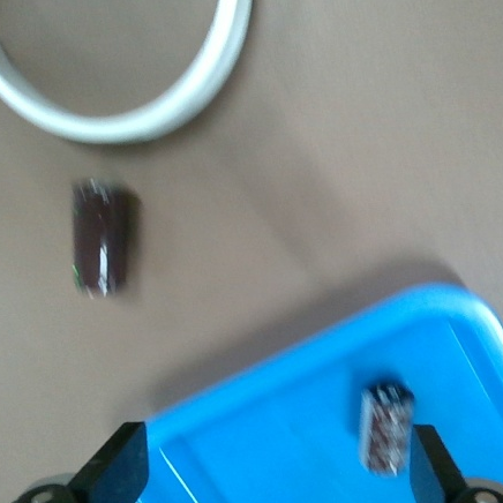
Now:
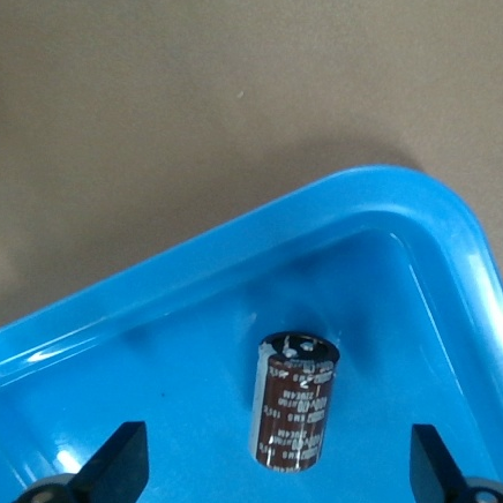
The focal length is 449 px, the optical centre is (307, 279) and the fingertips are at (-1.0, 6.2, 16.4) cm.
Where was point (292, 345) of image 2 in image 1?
[383, 391]
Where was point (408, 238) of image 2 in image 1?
[453, 322]
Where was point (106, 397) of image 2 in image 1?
[255, 435]
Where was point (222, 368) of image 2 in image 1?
[336, 409]
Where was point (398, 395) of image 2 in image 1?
[455, 419]
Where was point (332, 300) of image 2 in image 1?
[407, 362]
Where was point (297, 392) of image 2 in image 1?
[391, 422]
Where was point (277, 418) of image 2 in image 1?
[378, 438]
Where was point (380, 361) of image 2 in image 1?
[441, 398]
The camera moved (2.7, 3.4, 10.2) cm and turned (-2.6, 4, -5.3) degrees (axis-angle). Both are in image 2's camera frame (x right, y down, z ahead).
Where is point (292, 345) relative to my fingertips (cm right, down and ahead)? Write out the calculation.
Match in image 1: (383, 391)
Lens distortion: small
Without the rotation = (383, 391) rotated by (2.6, -4, 5.3) degrees = (341, 374)
Shift in x = 341 - 292 = 49 px
Pixels from centre = 341 - 307 = 34 px
Depth = (focal length * move right - pixels from centre * move ahead) / shift = (449 * 2.7 - 34 * 10.2) / 49 = (1212.3 - 346.8) / 49 = 865.5 / 49 = 17.7 cm
Right of the camera = (x - centre x) * depth / focal length = (292 - 307) * 17.7 / 449 = -0.6 cm
Down from the camera = (y - centre y) * depth / focal length = (345 - 279) * 17.7 / 449 = 2.6 cm
Offset = (right, down, depth) - fingertips = (-0.6, 2.6, 17.7) - (-1.0, 6.2, 16.4) = (0.4, -3.6, 1.3) cm
Is that point where the fingertips would close? no
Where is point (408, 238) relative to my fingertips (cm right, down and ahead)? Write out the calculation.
Match in image 1: (453, 322)
Lens distortion: small
Without the rotation = (453, 322) rotated by (2.6, -4, 5.3) degrees = (415, 312)
Shift in y = 312 - 238 = 74 px
Pixels from centre = 312 - 279 = 33 px
Depth = (focal length * move down - pixels from centre * move ahead) / shift = (449 * 3.4 - 33 * 10.2) / 74 = (1526.6 - 336.6) / 74 = 1190 / 74 = 16.1 cm
Right of the camera = (x - centre x) * depth / focal length = (408 - 307) * 16.1 / 449 = 3.6 cm
Down from the camera = (y - centre y) * depth / focal length = (238 - 279) * 16.1 / 449 = -1.5 cm
Offset = (right, down, depth) - fingertips = (3.6, -1.5, 16.1) - (-1.0, 6.2, 16.4) = (4.6, -7.7, -0.3) cm
Is that point where the fingertips would close? no
